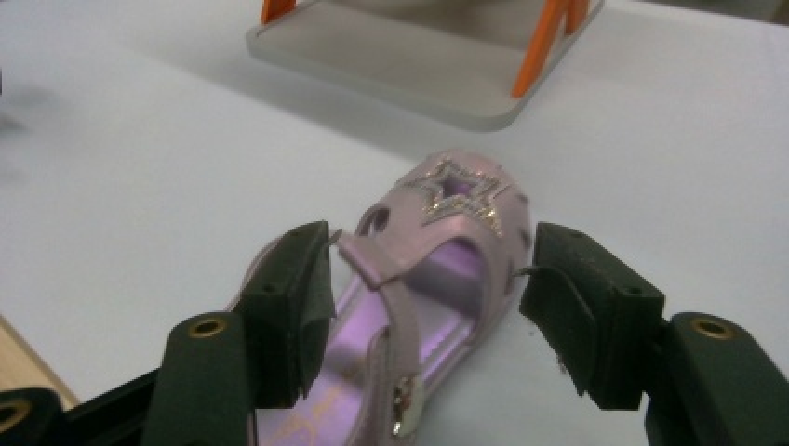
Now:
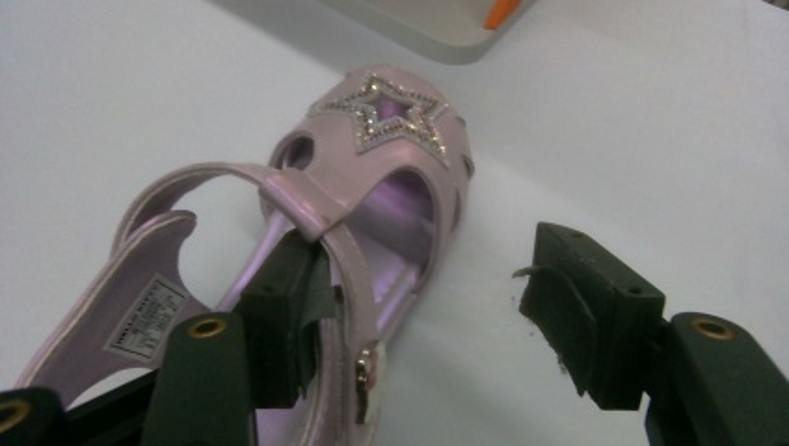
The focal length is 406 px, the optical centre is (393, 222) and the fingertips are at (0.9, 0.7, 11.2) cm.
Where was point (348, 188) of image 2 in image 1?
[409, 252]
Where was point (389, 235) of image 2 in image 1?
[449, 295]
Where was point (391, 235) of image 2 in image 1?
[450, 295]
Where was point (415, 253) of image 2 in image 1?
[472, 311]
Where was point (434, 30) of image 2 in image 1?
[468, 106]
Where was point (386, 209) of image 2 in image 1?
[445, 272]
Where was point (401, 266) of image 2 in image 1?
[457, 320]
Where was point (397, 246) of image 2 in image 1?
[456, 304]
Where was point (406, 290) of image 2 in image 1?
[460, 341]
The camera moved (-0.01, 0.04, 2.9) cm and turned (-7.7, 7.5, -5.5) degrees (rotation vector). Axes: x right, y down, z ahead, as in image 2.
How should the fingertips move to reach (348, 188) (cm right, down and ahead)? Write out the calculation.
Match in image 1: (409, 252)
Lens distortion: small
Without the rotation = (409, 252) rotated by (7.7, -7.5, 5.5) degrees = (355, 196)
Parallax in y = 196 - 188 = 8 px, too small to triangulate
Depth: about 10.2 cm
Right of the camera = (x - centre x) * depth / focal length = (348 - 393) * 10.2 / 406 = -1.1 cm
Down from the camera = (y - centre y) * depth / focal length = (188 - 222) * 10.2 / 406 = -0.9 cm
Offset = (right, down, depth) - fingertips = (-1.1, -0.9, 10.2) - (0.9, 0.7, 11.2) = (-2.0, -1.6, -1.0) cm
Between the fingers? maybe
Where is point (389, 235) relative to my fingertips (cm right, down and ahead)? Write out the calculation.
Match in image 1: (449, 295)
Lens distortion: small
Without the rotation = (449, 295) rotated by (7.7, -7.5, 5.5) degrees = (391, 242)
Parallax in y = 242 - 235 = 7 px, too small to triangulate
Depth: about 15.2 cm
Right of the camera = (x - centre x) * depth / focal length = (389 - 393) * 15.2 / 406 = -0.1 cm
Down from the camera = (y - centre y) * depth / focal length = (235 - 222) * 15.2 / 406 = 0.5 cm
Offset = (right, down, depth) - fingertips = (-0.1, 0.5, 15.2) - (0.9, 0.7, 11.2) = (-1.0, -0.2, 4.0) cm
Between the fingers? no
